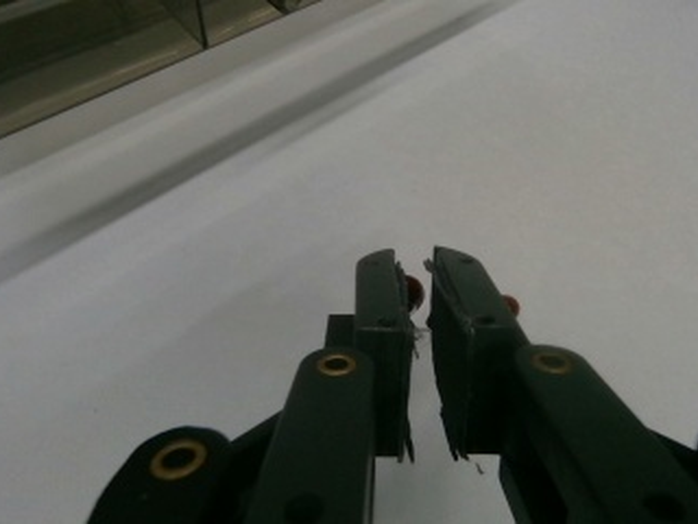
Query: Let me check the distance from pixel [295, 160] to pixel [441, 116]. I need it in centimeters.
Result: 6.1 centimeters
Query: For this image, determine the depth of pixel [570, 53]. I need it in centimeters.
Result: 21.0 centimeters
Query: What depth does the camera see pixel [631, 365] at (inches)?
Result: 5.6 inches
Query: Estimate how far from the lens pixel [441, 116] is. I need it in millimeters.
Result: 185 millimeters
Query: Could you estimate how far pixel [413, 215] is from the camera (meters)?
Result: 0.162 meters
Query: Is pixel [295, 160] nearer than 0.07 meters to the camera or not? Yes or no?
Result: no
